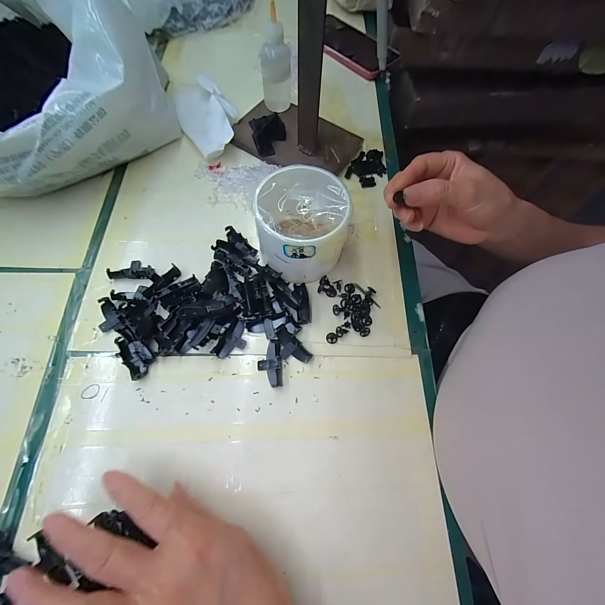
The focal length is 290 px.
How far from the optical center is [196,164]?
35.0 centimetres

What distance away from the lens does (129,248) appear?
0.308 meters

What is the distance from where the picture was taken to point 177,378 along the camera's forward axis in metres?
0.259

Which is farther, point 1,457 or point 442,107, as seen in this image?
point 442,107

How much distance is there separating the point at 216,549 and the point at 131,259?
266 mm

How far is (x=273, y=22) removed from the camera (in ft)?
1.005

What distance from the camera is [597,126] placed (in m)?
0.579

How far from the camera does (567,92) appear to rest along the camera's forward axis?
0.537m

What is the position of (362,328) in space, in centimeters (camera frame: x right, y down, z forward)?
(5.7, 2.5, 27.6)

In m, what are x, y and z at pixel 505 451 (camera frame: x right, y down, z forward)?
(0.170, 0.125, 0.241)

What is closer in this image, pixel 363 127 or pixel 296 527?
pixel 296 527

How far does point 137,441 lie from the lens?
239mm

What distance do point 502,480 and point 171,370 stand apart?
0.948ft

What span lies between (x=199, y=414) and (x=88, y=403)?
0.096 meters

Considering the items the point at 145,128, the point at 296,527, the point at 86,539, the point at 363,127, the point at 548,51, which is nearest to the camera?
the point at 86,539

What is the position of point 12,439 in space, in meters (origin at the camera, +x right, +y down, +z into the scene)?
(-0.235, 0.111, 0.235)

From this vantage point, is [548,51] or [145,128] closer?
[145,128]

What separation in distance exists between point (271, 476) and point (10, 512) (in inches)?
7.73

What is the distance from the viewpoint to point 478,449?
0.251 m

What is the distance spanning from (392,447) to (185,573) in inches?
6.53

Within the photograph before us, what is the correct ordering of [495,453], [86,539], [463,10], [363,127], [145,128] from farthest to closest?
[463,10], [363,127], [145,128], [495,453], [86,539]

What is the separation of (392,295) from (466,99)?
0.467m

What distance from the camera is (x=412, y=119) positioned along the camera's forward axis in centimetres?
52.5
